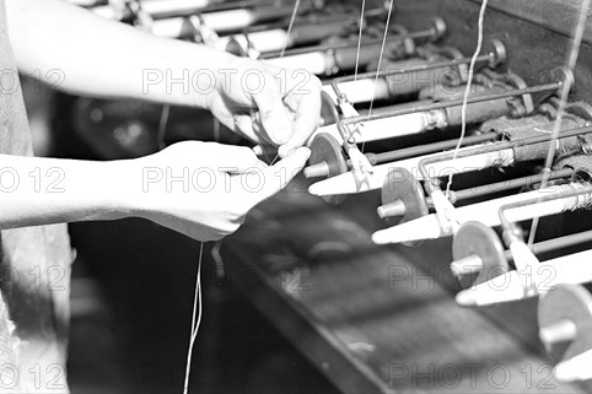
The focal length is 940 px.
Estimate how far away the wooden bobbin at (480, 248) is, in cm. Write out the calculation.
Opposite edges: (472, 221), (472, 286)
Physical span ≈ 5.4 cm
Span in pixels = 286 − 221 = 65 px
Distance from the camera = focal length × physical span ÷ span in pixels = 940 × 5.4 ÷ 65 = 78.1 cm
